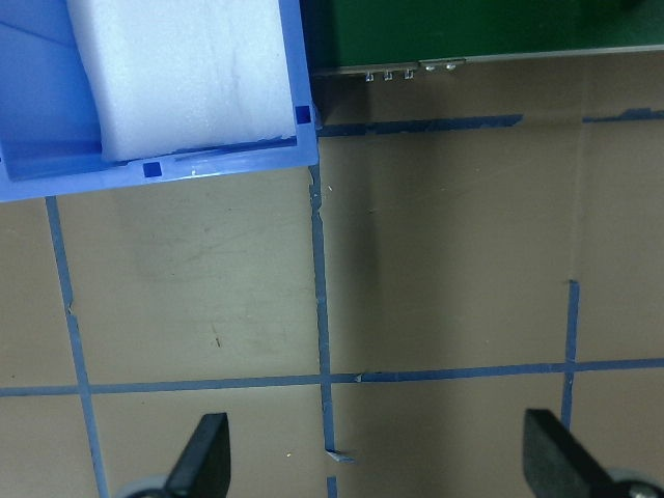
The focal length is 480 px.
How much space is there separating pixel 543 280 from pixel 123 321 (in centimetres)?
40.0

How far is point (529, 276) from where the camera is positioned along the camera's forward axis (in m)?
0.451

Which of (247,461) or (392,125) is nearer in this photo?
(392,125)

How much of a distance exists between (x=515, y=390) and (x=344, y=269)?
0.691 feet

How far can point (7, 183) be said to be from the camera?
0.294 m

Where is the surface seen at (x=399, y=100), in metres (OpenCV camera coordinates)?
(0.056, -0.130, 0.414)

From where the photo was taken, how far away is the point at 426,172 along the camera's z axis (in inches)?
16.87

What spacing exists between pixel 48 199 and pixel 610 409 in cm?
57.7

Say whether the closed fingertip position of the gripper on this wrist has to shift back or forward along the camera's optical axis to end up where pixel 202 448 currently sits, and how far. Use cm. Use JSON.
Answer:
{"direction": "back", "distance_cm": 3.7}

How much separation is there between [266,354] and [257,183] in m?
0.166

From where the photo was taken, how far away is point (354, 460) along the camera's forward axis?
0.496 m

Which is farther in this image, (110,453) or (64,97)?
(110,453)

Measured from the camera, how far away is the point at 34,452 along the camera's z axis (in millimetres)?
495

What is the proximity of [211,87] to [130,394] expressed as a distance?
309 mm

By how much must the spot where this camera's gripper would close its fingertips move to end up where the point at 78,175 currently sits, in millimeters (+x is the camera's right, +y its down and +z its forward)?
(-168, -103, 132)

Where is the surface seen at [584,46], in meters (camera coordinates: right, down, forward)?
(0.175, -0.143, 0.335)

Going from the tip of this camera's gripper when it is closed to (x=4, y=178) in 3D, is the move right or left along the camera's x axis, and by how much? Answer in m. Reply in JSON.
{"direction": "left", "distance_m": 0.214}

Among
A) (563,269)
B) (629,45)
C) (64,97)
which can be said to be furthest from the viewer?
(563,269)

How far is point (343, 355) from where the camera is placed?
0.469m

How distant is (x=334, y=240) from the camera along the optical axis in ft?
1.454

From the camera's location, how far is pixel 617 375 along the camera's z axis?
0.474 m

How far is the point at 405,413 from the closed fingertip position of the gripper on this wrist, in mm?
345

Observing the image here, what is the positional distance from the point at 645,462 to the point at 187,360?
0.481 metres

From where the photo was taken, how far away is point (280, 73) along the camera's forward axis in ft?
1.243

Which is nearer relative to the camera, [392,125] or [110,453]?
[392,125]

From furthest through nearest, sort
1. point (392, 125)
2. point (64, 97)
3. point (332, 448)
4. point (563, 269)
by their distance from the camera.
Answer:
point (332, 448) > point (563, 269) > point (392, 125) > point (64, 97)

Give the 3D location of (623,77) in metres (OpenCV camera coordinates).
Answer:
(0.246, -0.149, 0.410)
